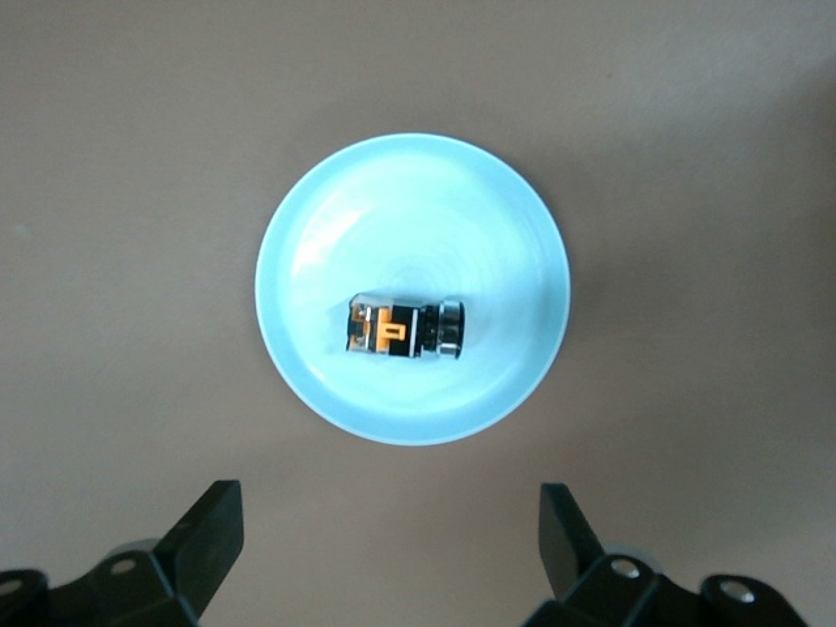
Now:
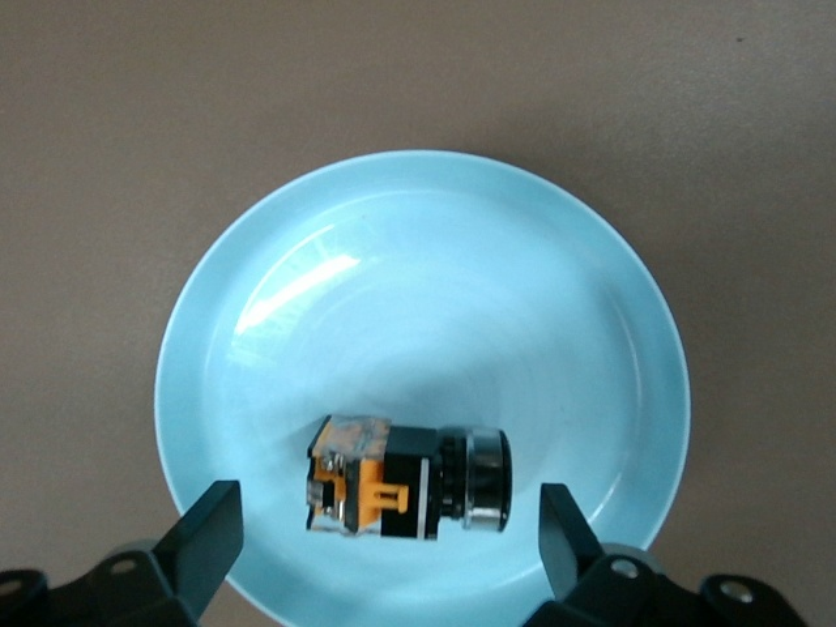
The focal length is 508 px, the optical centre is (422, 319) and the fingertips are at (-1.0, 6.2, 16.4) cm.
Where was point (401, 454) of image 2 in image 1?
[402, 306]
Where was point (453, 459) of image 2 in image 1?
[432, 315]
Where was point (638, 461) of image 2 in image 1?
[539, 332]
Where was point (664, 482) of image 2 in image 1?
[551, 342]
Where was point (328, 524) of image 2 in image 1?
[359, 348]
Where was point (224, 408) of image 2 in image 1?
[294, 288]
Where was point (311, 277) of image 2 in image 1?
[350, 208]
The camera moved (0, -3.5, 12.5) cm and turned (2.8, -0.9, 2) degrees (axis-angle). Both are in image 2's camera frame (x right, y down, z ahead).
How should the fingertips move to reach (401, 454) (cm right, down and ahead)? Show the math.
Match in image 1: (402, 306)
Lens distortion: small
Corrected for the turn = (402, 306) rotated by (-2.8, 0.9, -2) degrees = (410, 331)
Shift in y = 331 - 454 = -123 px
Pixels from centre = 331 - 319 = 12 px
Depth = (focal length * move down - pixels from centre * move ahead) / shift = (508 * (-3.5) - 12 * 12.5) / (-123) = (-1778 - 150) / (-123) = -1928 / (-123) = 15.7 cm
Right of the camera = (x - centre x) * depth / focal length = (401 - 422) * 15.7 / 508 = -0.6 cm
Down from the camera = (y - centre y) * depth / focal length = (454 - 319) * 15.7 / 508 = 4.2 cm
Offset = (right, down, depth) - fingertips = (-0.6, 4.2, 15.7) - (-1.0, 6.2, 16.4) = (0.4, -2.0, -0.7) cm
Between the fingers? no
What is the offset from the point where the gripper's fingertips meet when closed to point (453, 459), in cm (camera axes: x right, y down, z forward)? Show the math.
Match in image 1: (432, 315)
Lens distortion: small
Corrected for the turn = (432, 315) rotated by (-2.8, 0.9, -2) degrees = (440, 339)
Shift in y = 339 - 459 = -120 px
Pixels from centre = 339 - 319 = 20 px
Depth = (focal length * move down - pixels from centre * move ahead) / shift = (508 * (-3.5) - 20 * 12.5) / (-120) = (-1778 - 250) / (-120) = -2028 / (-120) = 16.9 cm
Right of the camera = (x - centre x) * depth / focal length = (453 - 422) * 16.9 / 508 = 1.0 cm
Down from the camera = (y - centre y) * depth / focal length = (459 - 319) * 16.9 / 508 = 4.7 cm
Offset = (right, down, depth) - fingertips = (1.0, 4.7, 16.9) - (-1.0, 6.2, 16.4) = (2.0, -1.5, 0.5) cm
Between the fingers? maybe
